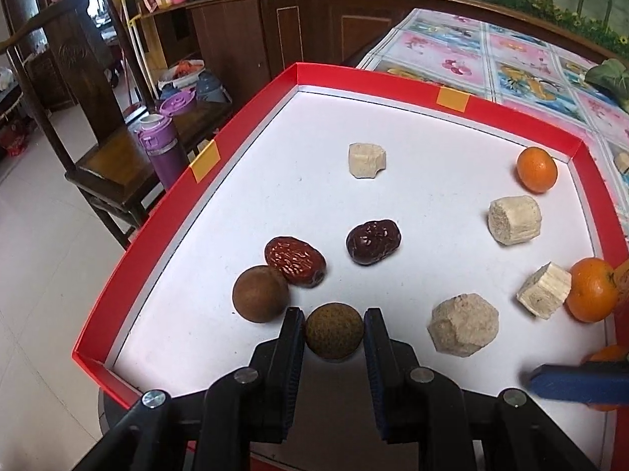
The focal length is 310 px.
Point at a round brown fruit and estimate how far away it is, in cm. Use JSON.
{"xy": [260, 296], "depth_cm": 11.6}
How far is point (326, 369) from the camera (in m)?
0.118
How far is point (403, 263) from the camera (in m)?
0.149
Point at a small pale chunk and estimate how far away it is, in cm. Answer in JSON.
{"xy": [544, 292], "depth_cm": 11.7}
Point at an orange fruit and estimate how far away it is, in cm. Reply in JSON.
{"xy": [536, 167], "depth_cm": 17.1}
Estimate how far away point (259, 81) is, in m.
1.385
